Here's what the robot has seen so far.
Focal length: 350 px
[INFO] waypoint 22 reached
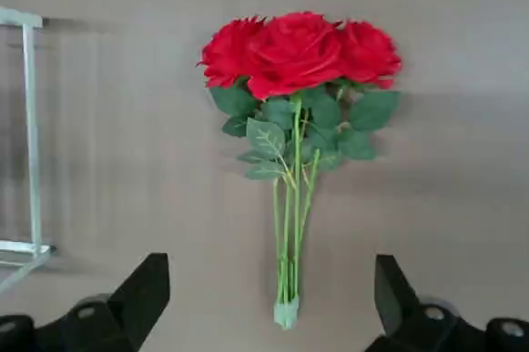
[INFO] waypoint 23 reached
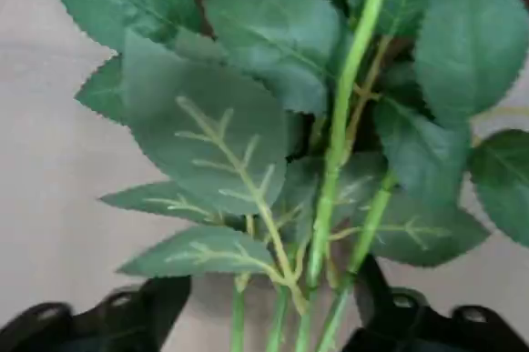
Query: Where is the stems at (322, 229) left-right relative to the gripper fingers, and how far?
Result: 0.019m right.
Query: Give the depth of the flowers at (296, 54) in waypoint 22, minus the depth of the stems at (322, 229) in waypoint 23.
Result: 0.214m.
